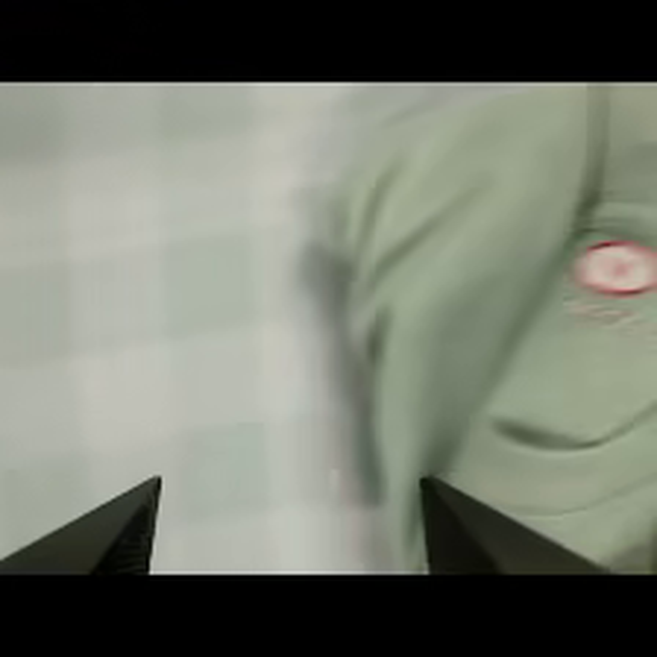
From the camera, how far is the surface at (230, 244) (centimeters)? 29.1 cm.
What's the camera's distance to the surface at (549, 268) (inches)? 11.6 in.
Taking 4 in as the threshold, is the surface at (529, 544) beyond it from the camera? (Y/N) Y.
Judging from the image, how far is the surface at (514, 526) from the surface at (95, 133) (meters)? 0.230 m.
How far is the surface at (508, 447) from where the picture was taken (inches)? 11.8 in.
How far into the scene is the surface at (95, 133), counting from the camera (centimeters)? 28.5 cm.
